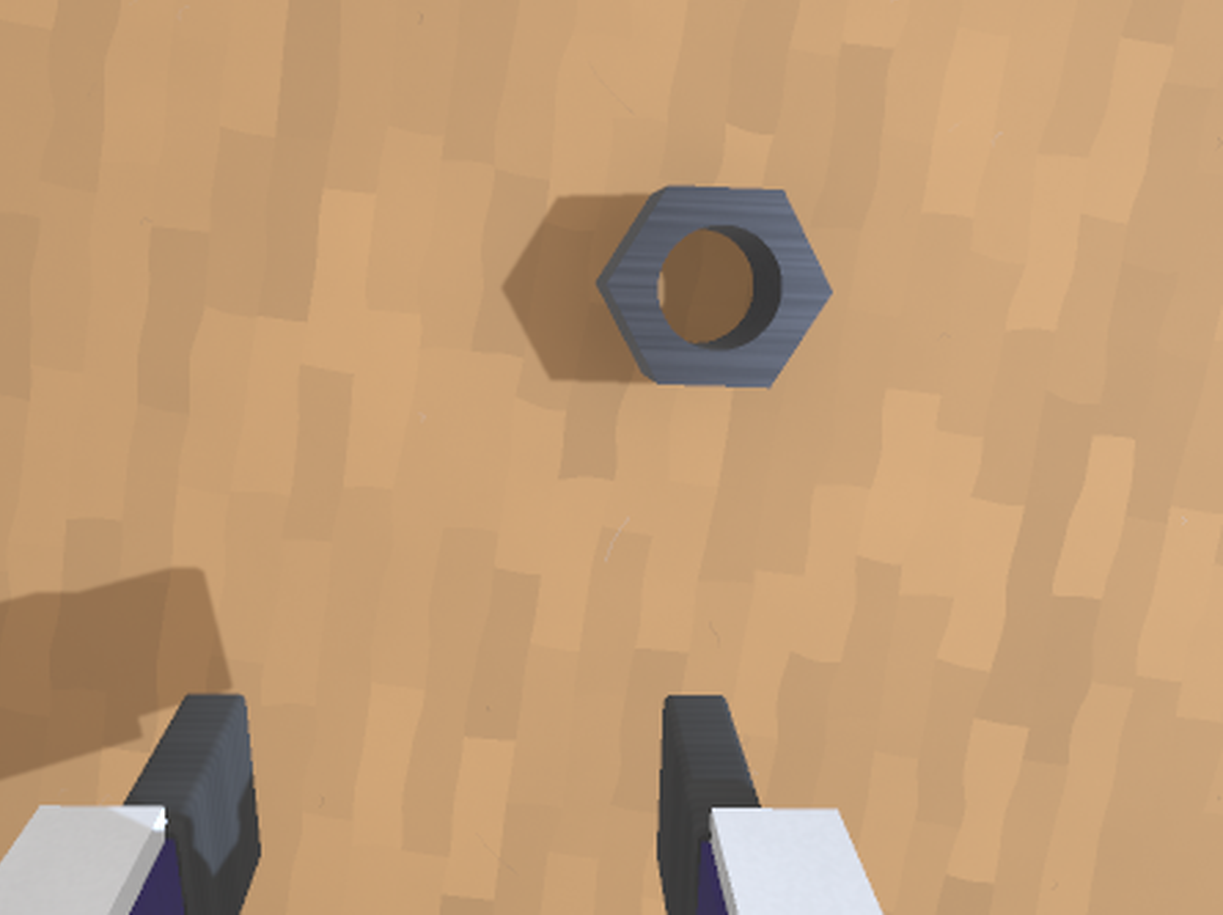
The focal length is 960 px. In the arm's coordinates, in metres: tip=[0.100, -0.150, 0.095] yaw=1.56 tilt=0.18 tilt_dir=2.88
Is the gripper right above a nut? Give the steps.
Nut: at (770, 303)
Going straight down, the gripper lands at: (469, 578)
Gap right in the image: about 0.061 m
Gap up in the image: about 0.061 m
Image right, in the arm's axes = (cos(yaw), sin(yaw)) = (cos(1.56), sin(1.56)) = (0.011, 1.000)
Image up, in the arm's axes = (-sin(yaw), cos(yaw)) = (-1.000, 0.011)
Move = gap right * image right + gap up * image up = 0.061 * (0.011, 1.000) + 0.061 * (-1.000, 0.011) = (-0.060, 0.062) m
Goal = tip + move = (0.100, -0.150) + (-0.060, 0.062) = (0.040, -0.088) m
Distance to move = sqrt((-0.060)^2 + 0.062^2) = 0.086 m
Lined up (within 0.02 m)? 0.086 >= 0.02, so no
